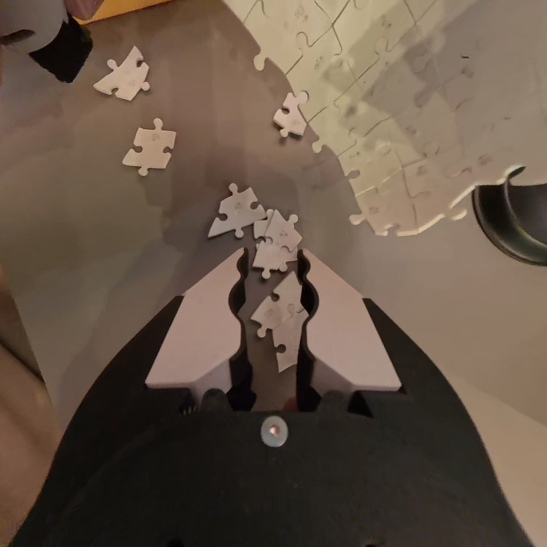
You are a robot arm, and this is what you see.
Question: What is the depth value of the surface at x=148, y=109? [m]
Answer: It's roughly 0.162 m from the lens.

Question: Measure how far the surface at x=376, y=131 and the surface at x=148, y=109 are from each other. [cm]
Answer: Close to 15.4 cm.

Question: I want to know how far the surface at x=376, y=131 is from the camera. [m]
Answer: 0.119 m, roughly.

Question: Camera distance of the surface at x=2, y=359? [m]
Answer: The surface at x=2, y=359 sits about 0.167 m away.

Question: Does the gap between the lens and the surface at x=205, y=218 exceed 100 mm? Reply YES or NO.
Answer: YES.

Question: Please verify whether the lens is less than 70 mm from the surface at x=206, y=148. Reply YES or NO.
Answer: NO.

